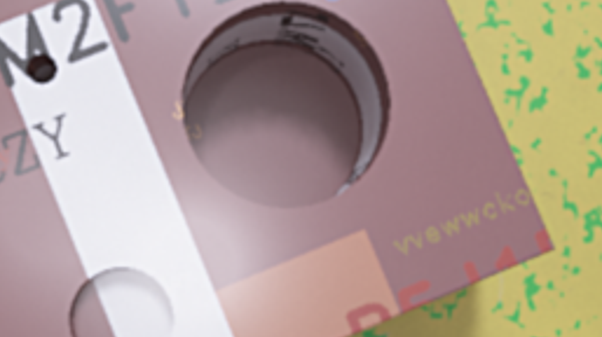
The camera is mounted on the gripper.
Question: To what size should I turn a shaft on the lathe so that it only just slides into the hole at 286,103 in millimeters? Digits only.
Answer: 39

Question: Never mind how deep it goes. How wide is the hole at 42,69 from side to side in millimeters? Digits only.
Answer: 6

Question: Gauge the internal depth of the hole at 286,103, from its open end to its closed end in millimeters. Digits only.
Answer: 35

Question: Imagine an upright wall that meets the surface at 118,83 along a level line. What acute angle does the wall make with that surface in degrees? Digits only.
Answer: 90

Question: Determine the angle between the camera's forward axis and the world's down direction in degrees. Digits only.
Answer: 9

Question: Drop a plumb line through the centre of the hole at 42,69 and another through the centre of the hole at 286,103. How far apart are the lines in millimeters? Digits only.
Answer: 45

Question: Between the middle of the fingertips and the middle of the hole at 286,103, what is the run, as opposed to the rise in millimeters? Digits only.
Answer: 54

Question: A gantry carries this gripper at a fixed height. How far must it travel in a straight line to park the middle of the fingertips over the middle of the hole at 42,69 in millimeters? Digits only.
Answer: 63

